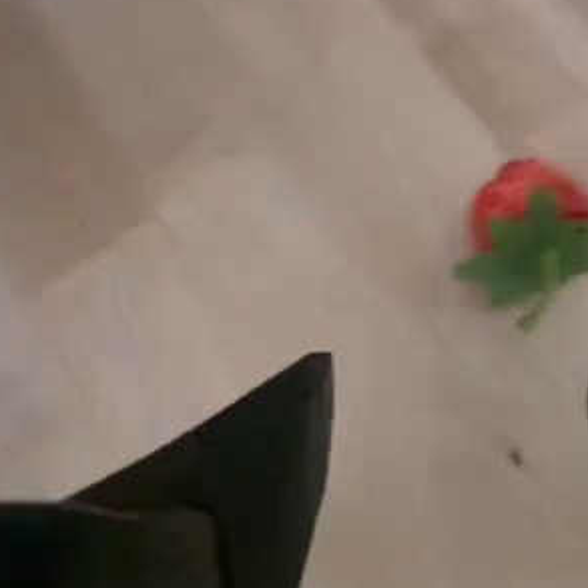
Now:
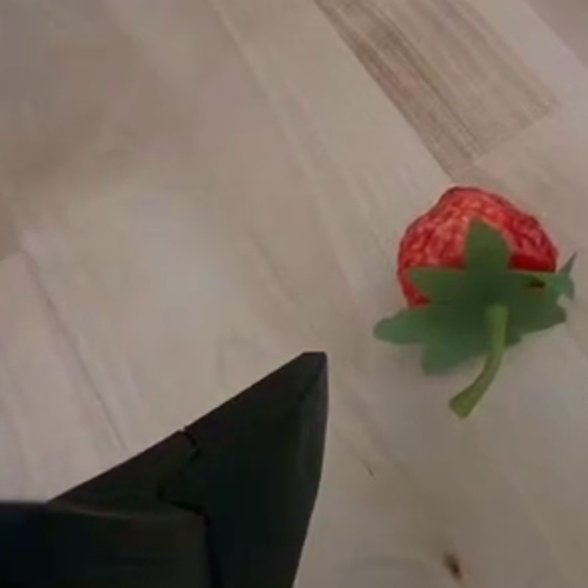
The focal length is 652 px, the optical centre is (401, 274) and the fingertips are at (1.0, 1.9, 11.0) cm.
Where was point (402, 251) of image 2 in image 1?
[472, 209]
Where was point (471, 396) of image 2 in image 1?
[528, 323]
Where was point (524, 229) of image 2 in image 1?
[572, 191]
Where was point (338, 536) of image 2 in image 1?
[419, 435]
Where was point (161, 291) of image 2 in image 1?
[272, 247]
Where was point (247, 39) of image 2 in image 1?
[336, 43]
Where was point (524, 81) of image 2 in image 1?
[568, 73]
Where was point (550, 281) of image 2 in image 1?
out of view
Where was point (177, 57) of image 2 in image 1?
[277, 59]
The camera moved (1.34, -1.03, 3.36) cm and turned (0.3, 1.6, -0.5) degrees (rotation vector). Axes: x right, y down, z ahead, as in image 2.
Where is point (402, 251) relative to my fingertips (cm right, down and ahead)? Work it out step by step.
Same point in image 1: (472, 209)
Lens distortion: small
Without the rotation = (472, 209) rotated by (-0.3, -1.6, 0.5) degrees = (454, 213)
Parallax in x = 454 - 402 = 52 px
Pixels from centre = 454 - 401 = 53 px
Depth = (focal length * move right - pixels from centre * move ahead) / parallax = (652 * 1.34 - 53 * 3.36) / 52 = (873.68 - 178.08) / 52 = 695.6 / 52 = 13.4 cm
Right of the camera = (x - centre x) * depth / focal length = (402 - 401) * 13.4 / 652 = 0.0 cm
Down from the camera = (y - centre y) * depth / focal length = (251 - 274) * 13.4 / 652 = -0.5 cm
From the fingertips = (right, down, depth) - fingertips = (0.0, -0.5, 13.4) - (1.0, 1.9, 11.0) = (-1.0, -2.4, 2.4) cm
Between the fingers? no
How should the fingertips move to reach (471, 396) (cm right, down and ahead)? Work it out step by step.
Same point in image 1: (528, 323)
Lens distortion: small
Without the rotation = (528, 323) rotated by (-0.3, -1.6, 0.5) degrees = (509, 327)
Parallax in y = 327 - 396 = -69 px
Pixels from centre = 327 - 274 = 53 px
Depth = (focal length * move down - pixels from centre * move ahead) / parallax = (652 * (-1.03) - 53 * 3.36) / (-69) = (-671.56 - 178.08) / (-69) = -849.64 / (-69) = 12.3 cm
Right of the camera = (x - centre x) * depth / focal length = (471 - 401) * 12.3 / 652 = 1.3 cm
Down from the camera = (y - centre y) * depth / focal length = (396 - 274) * 12.3 / 652 = 2.3 cm
From the fingertips = (right, down, depth) - fingertips = (1.3, 2.3, 12.3) - (1.0, 1.9, 11.0) = (0.3, 0.4, 1.3) cm
Between the fingers? maybe
